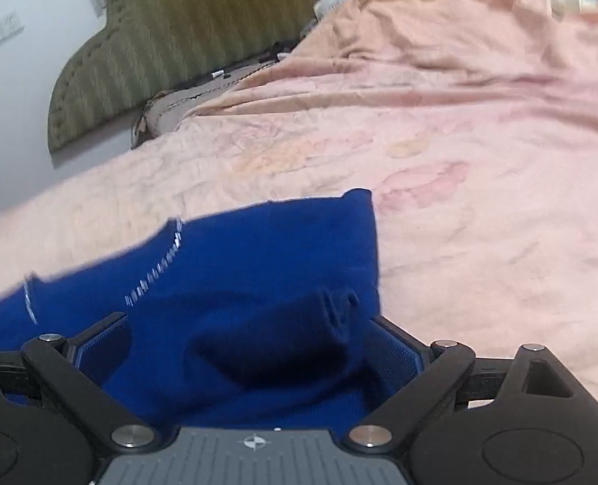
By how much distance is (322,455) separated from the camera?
0.055 metres

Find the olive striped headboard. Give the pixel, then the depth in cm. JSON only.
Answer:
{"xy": [215, 7], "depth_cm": 131.1}

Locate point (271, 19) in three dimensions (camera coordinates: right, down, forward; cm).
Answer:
(-9.1, -87.6, 142.4)

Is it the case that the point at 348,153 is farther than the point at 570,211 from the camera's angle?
Yes

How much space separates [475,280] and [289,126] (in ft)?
1.131

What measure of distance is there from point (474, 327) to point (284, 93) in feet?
1.543

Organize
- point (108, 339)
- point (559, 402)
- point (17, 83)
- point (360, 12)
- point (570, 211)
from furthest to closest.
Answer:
1. point (17, 83)
2. point (360, 12)
3. point (570, 211)
4. point (108, 339)
5. point (559, 402)

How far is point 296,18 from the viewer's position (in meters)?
1.463

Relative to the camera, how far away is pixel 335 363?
7.02 inches

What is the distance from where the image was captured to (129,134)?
1.396 meters

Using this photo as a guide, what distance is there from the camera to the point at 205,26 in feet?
4.357

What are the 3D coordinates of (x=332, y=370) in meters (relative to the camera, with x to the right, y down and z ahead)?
(0.016, 0.058, 0.178)

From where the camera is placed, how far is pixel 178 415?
0.592 ft

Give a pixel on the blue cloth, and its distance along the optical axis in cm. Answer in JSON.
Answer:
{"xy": [302, 338], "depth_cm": 17.8}

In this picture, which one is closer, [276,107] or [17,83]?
[276,107]

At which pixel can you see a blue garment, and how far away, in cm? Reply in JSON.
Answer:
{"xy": [258, 273], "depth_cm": 26.4}

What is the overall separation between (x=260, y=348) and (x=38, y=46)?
1.512 metres

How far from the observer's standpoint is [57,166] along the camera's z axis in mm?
1317

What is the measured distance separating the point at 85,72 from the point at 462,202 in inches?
55.49

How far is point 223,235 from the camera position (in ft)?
1.045

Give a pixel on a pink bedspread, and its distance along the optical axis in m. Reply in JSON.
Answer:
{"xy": [503, 186], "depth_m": 0.256}
